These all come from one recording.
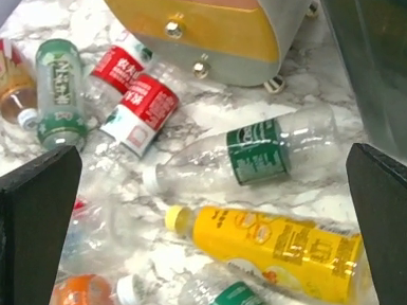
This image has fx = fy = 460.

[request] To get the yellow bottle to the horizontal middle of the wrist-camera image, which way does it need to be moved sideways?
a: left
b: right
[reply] a
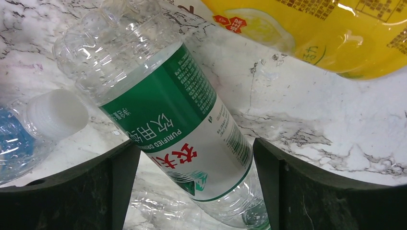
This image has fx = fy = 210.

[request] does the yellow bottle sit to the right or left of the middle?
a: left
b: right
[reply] b
